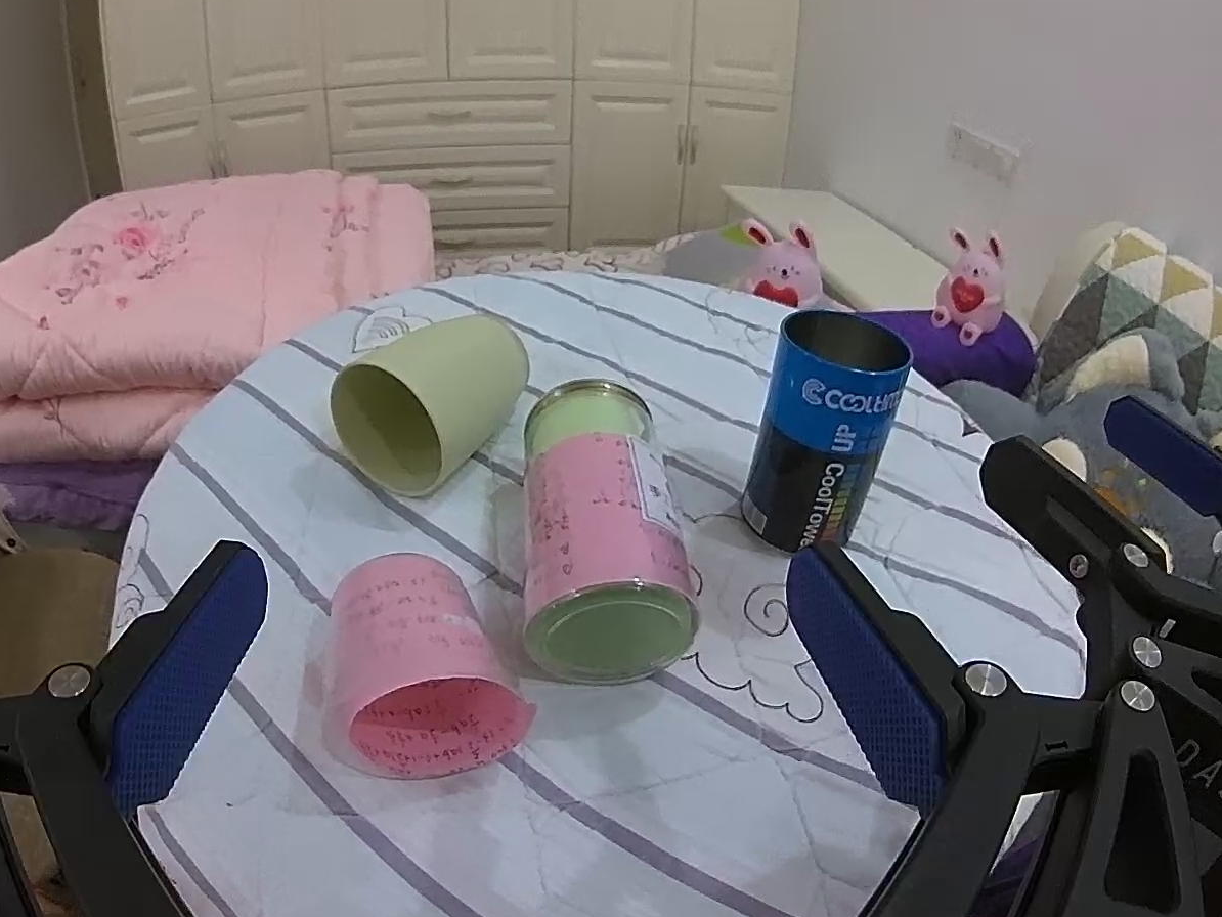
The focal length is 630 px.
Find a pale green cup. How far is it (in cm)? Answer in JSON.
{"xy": [402, 441], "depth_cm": 35.3}
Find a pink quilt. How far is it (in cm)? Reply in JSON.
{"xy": [95, 340], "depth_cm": 75.7}
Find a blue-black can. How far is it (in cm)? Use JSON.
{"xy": [840, 372], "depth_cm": 23.9}
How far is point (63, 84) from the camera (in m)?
2.512
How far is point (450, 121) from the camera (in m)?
1.901
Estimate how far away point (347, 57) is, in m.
1.754
